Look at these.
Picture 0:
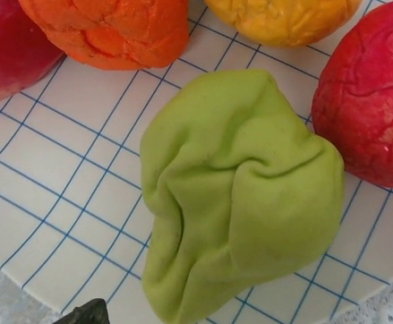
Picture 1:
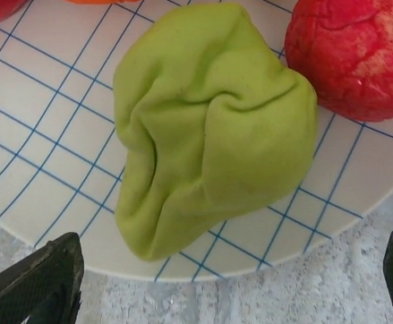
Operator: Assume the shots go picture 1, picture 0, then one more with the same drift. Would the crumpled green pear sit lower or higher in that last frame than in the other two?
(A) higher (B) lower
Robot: (B)
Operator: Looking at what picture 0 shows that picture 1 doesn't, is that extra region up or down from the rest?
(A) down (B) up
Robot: (B)
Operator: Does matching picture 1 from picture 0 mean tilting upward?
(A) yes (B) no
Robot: (B)
